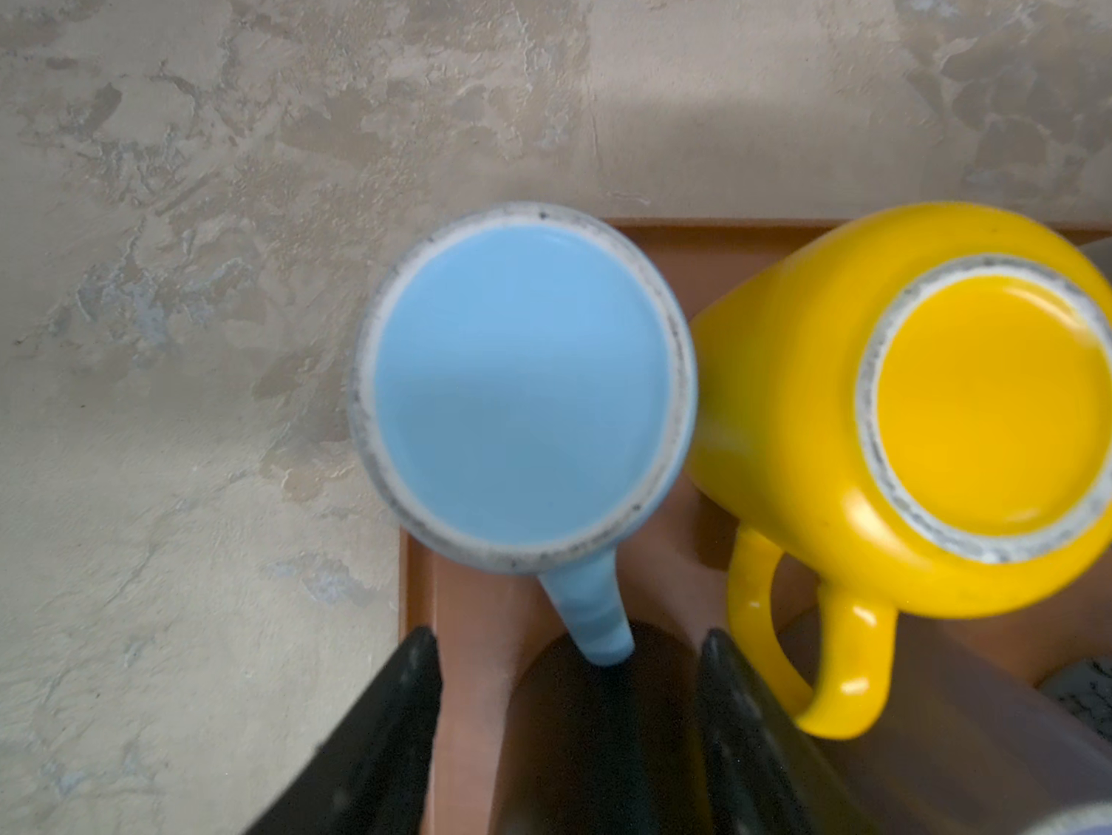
In terms of width, is the light blue mug @ (524, 370) smaller than 4 inches? (yes/no)

Yes.

quick one: does the light blue mug @ (524, 370) move right or left to get to the yellow mug @ (923, 430)?

Right.

Does sliding the orange tray @ (490, 614) across to the light blue mug @ (524, 370) bring it closer to the camera or take it farther from the camera?

Closer.

